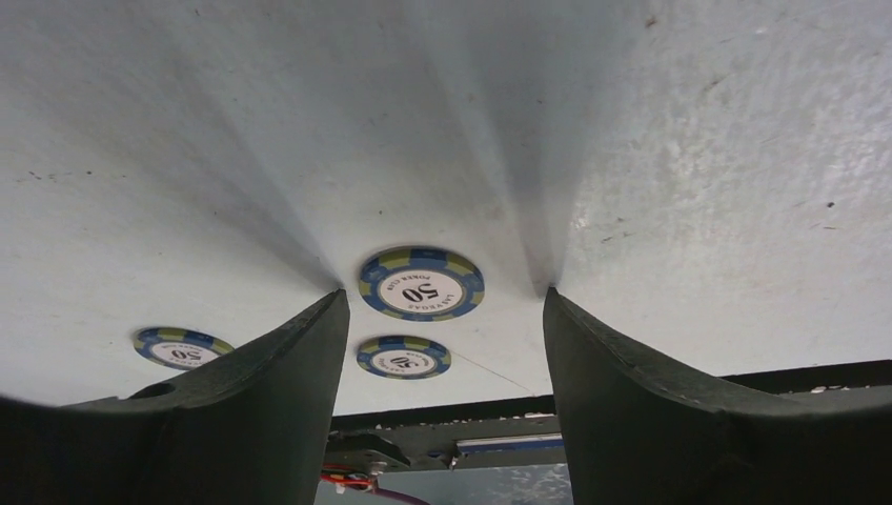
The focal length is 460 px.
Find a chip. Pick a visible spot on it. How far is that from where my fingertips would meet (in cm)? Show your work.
Where the fingertips would meet: pixel (444, 304), depth ≈ 14.9 cm
Chip: pixel (419, 281), depth ≈ 14.1 cm
Ahead = object depth − fingertip depth = 14.1 − 14.9 = -0.8 cm
Right of the fingertips ≈ -0.8 cm
Down from the fingertips ≈ -0.8 cm
Total distance = √(ahead² + right² + down²) = √((-0.8)² + (-0.8)² + (-0.8)²) = 1.4 cm
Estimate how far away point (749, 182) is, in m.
0.107
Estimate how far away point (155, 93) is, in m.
0.089
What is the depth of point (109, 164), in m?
0.105
